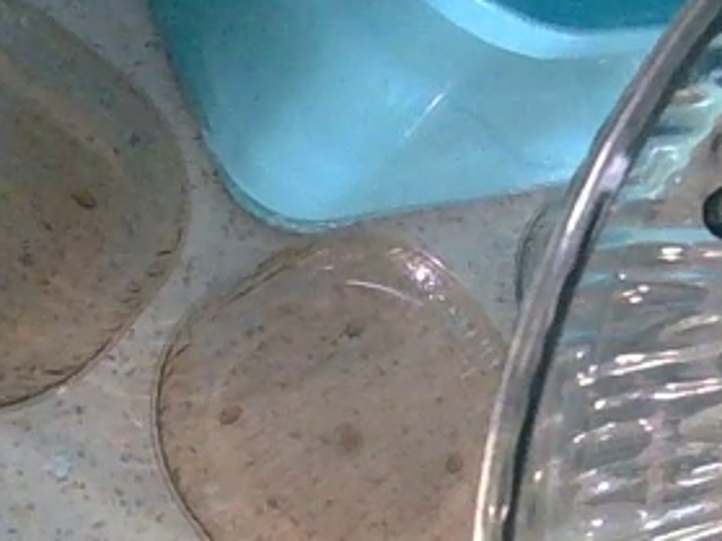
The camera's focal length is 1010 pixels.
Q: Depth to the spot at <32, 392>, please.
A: From where the picture was taken, the spot at <32, 392> is about 336 millimetres away.
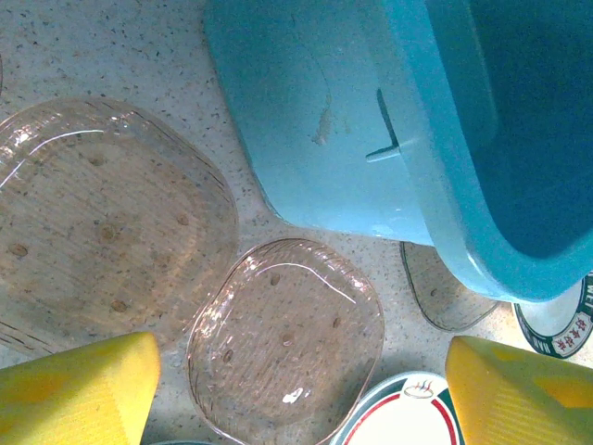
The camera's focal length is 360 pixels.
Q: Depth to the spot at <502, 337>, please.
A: From where the picture was taken, the spot at <502, 337> is about 386 millimetres away.
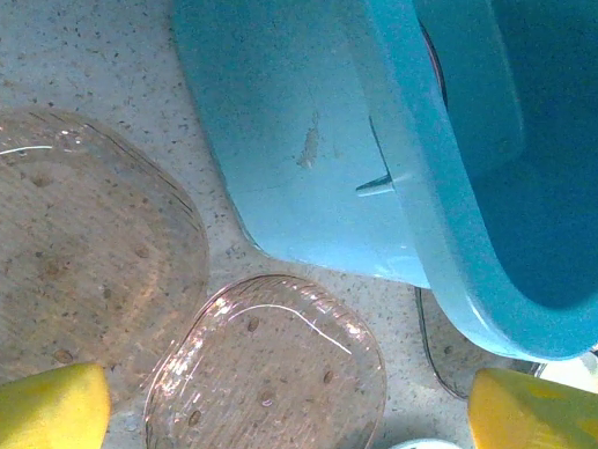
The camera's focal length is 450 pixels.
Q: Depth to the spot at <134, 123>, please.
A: From where the picture was taken, the spot at <134, 123> is about 248 millimetres away.
